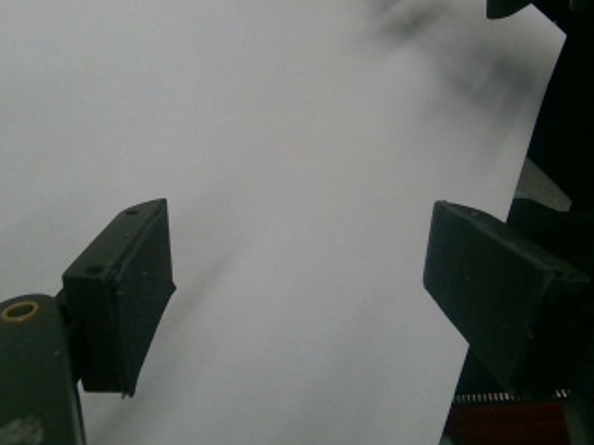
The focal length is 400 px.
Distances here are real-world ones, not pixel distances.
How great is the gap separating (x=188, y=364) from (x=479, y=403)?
0.159 m

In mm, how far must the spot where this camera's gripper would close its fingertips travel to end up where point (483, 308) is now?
49

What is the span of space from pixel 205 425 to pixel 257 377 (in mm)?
26

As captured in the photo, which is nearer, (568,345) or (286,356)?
(568,345)

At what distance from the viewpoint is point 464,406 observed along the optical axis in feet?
0.715

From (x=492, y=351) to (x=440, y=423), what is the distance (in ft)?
0.390

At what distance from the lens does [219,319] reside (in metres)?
0.155

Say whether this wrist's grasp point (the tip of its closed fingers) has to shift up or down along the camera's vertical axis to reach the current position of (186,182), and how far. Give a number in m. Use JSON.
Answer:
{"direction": "up", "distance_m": 0.020}

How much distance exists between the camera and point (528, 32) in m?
0.433

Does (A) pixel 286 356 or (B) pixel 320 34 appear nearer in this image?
(A) pixel 286 356

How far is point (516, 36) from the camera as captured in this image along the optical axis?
417mm

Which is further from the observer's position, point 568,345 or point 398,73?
point 398,73

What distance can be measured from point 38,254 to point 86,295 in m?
0.089

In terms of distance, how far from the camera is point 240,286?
0.165 metres

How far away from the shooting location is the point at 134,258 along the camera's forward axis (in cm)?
7.3

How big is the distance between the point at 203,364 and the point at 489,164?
0.798ft

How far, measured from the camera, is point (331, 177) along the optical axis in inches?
8.54

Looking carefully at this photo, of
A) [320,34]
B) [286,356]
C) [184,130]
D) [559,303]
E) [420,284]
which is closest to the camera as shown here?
[559,303]

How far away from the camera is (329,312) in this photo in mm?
180

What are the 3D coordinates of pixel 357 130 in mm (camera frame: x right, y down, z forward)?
(35, -55, 244)

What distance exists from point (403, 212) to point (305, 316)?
0.093m

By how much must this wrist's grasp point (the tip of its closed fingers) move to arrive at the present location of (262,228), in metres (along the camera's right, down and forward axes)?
(-0.015, 0.001, 0.070)

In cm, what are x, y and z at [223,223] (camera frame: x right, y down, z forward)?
(-3.2, 0.0, 17.4)

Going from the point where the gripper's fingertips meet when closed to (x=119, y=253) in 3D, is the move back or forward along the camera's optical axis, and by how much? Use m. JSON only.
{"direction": "back", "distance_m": 0.042}

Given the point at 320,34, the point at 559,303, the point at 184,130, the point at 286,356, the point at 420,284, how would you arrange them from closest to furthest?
the point at 559,303 < the point at 286,356 < the point at 184,130 < the point at 420,284 < the point at 320,34

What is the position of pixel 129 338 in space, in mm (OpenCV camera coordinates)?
(-30, 21, 70)

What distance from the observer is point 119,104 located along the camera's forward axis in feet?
0.574
